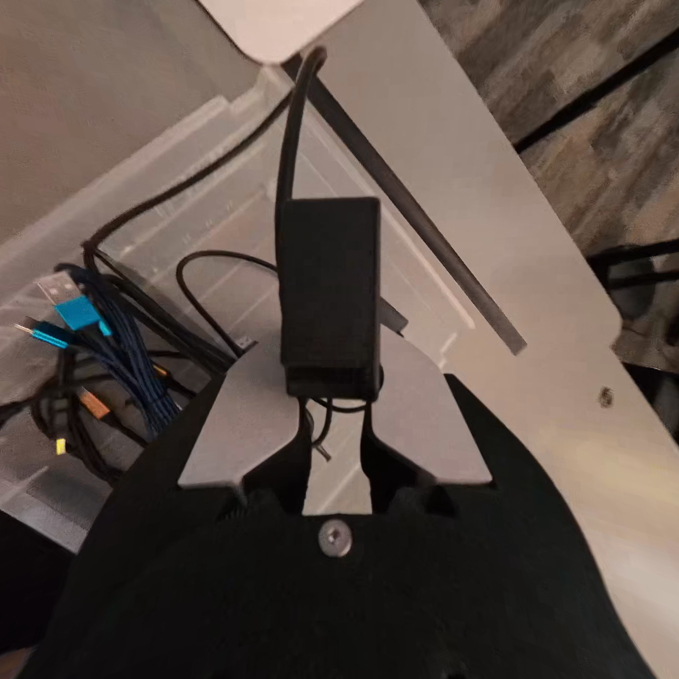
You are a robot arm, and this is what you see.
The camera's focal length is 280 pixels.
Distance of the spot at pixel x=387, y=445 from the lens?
About 7.1 centimetres from the camera.
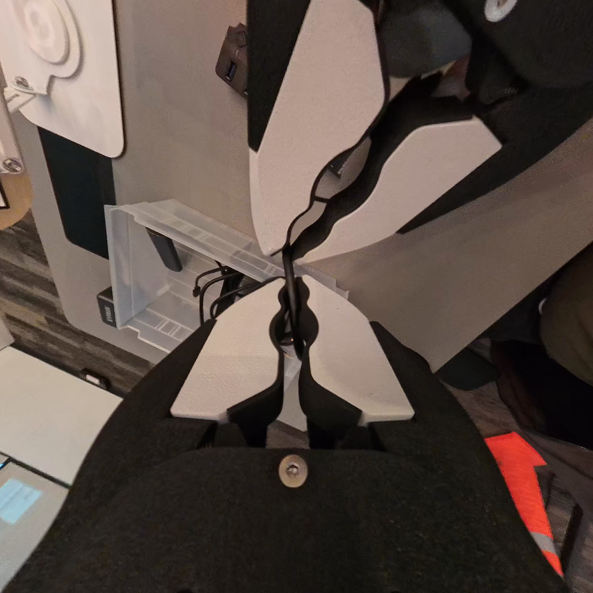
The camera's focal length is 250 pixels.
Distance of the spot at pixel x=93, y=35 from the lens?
About 27.2 centimetres from the camera.
